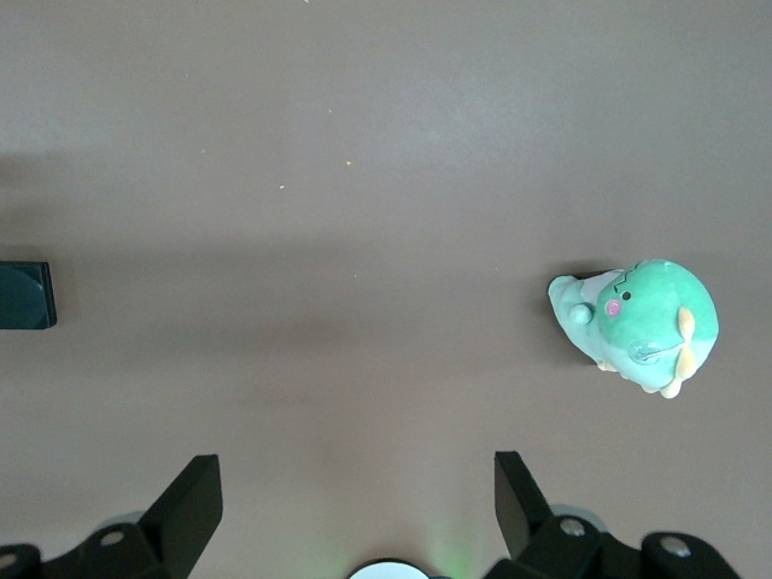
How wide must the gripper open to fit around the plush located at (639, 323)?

18.6 centimeters

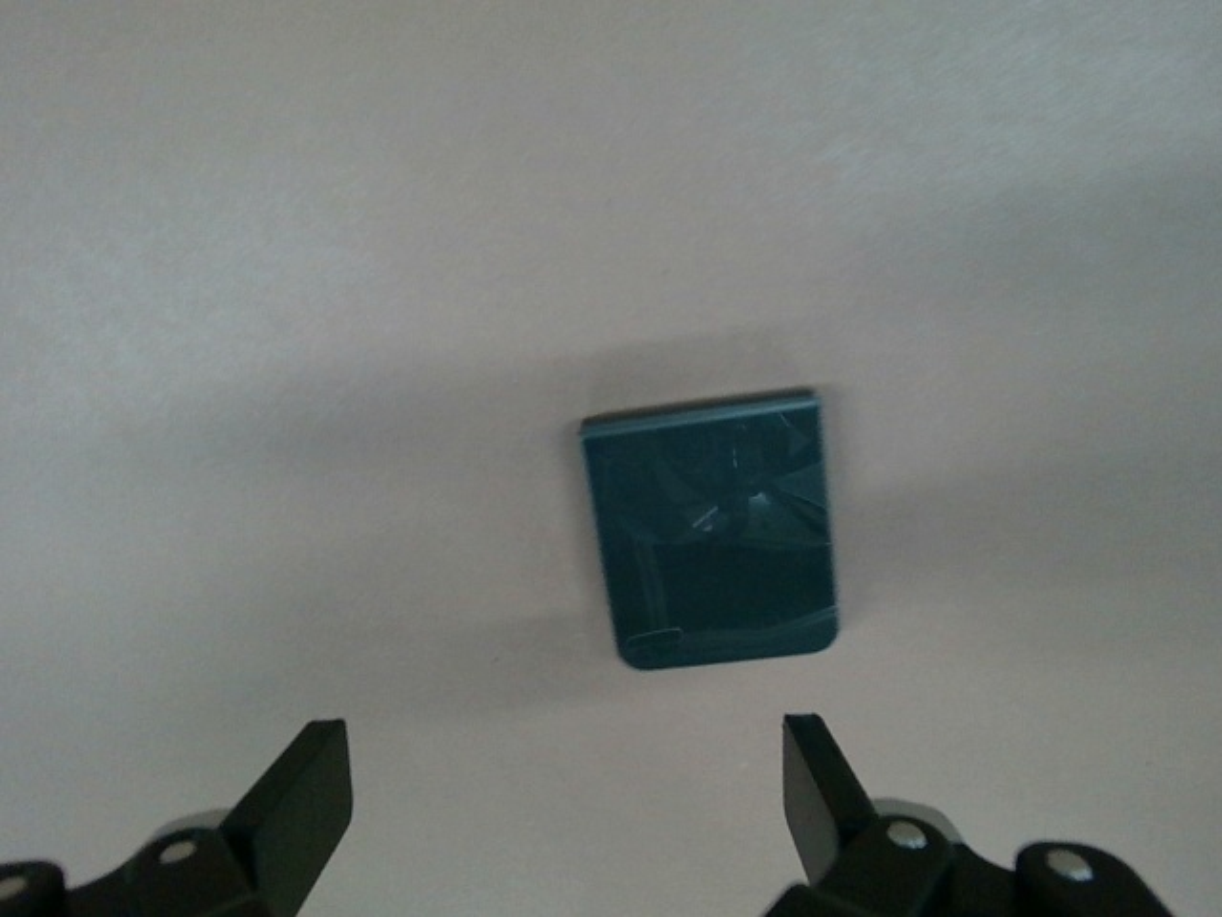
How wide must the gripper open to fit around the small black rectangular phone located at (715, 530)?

6.8 centimeters

